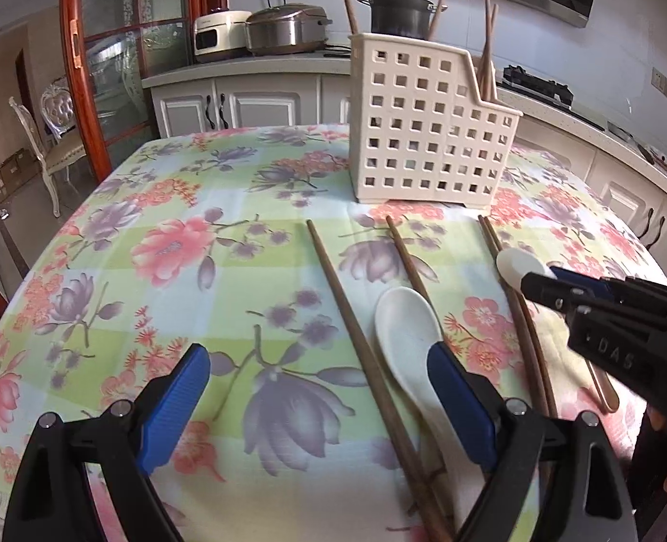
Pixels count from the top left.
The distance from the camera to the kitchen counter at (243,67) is 68.9 cm.
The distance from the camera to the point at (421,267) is 20.9 cm.
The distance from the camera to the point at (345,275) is 20.0 cm.
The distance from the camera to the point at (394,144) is 22.7 cm.
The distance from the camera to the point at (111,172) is 95.8 cm.
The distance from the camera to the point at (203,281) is 19.1 cm.
